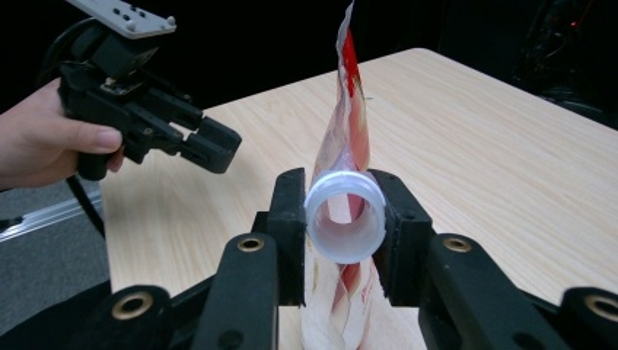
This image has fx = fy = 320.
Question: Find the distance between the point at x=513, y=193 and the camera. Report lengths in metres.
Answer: About 0.34 m.

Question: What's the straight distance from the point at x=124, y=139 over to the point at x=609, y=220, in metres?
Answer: roughly 0.44 m

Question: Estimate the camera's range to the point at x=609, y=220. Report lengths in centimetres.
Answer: About 31 cm.

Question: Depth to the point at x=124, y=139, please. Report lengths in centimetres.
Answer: Close to 24 cm.

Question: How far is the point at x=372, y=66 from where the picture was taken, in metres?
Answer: Approximately 0.57 m.

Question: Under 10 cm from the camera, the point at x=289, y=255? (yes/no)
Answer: yes

